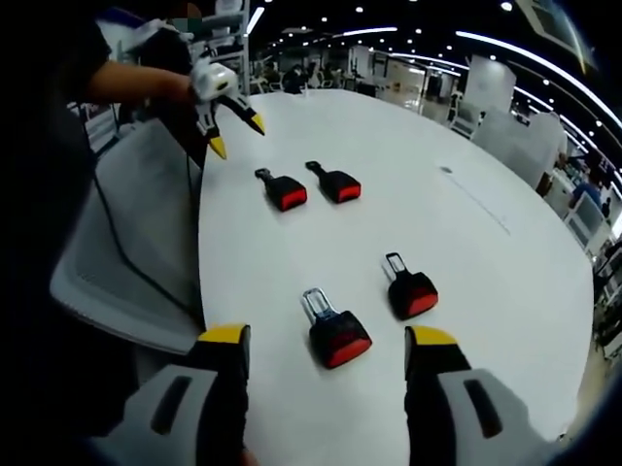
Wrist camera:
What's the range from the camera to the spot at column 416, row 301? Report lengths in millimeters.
roughly 193 millimeters
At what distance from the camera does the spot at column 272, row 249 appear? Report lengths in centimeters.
roughly 27.0 centimeters
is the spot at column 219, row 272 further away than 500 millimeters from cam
no
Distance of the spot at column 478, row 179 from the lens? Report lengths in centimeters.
roughly 47.2 centimeters
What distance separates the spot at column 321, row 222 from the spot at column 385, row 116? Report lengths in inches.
roughly 32.3 inches
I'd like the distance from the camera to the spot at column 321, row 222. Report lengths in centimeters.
roughly 30.7 centimeters
